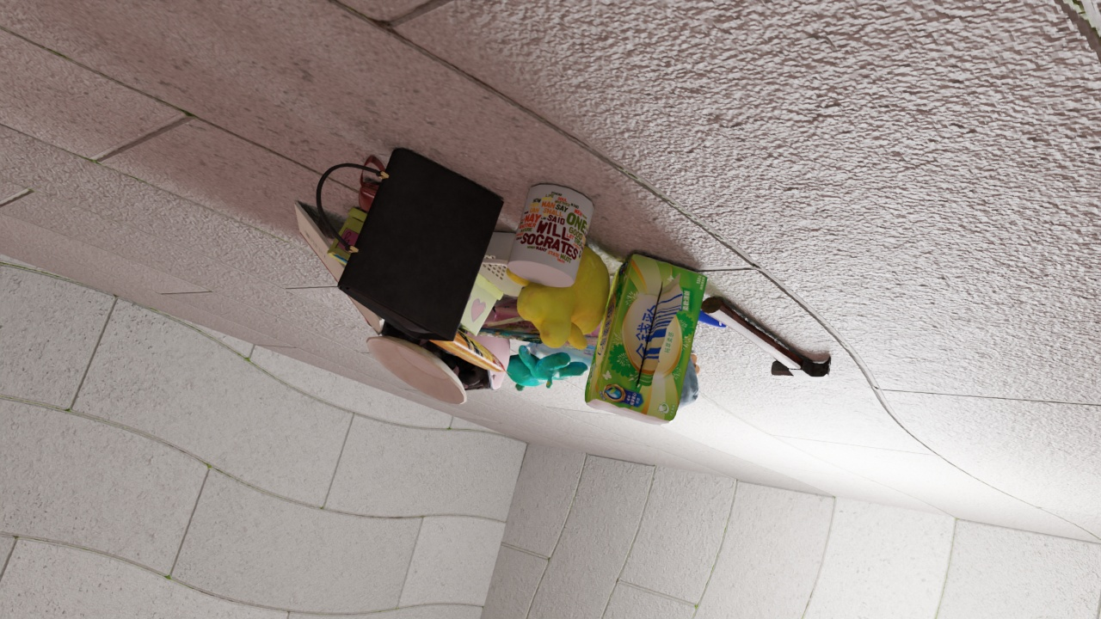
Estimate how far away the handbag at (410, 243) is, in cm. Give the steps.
Edge pixels: (455, 171), (388, 324)
Actual size ≈ 18.0 cm
Size in the image = √((455 − 388)² + (324 − 171)²) = 167 px
Focal length ≈ 790 px
Depth = focal length × actual size / size in the image = 790 × 18.0 / 167 = 85.1 cm
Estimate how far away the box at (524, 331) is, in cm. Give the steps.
Edge pixels: (489, 313), (597, 335)
Actual size ≈ 16.9 cm
Size in the image = √((597 − 489)² + (335 − 313)²) = 110 px
Depth = focal length × actual size / size in the image = 790 × 16.9 / 110 = 121.4 cm
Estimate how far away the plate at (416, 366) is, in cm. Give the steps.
Edge pixels: (367, 339), (466, 400)
Actual size ≈ 19.0 cm
Size in the image = √((466 − 367)² + (400 − 339)²) = 116 px
Depth = focal length × actual size / size in the image = 790 × 19.0 / 116 = 129.4 cm
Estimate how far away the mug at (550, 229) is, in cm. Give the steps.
Edge pixels: (565, 187), (537, 283)
Actual size ≈ 11.2 cm
Size in the image = √((565 − 537)² + (283 − 187)²) = 100 px
Depth = focal length × actual size / size in the image = 790 × 11.2 / 100 = 88.5 cm
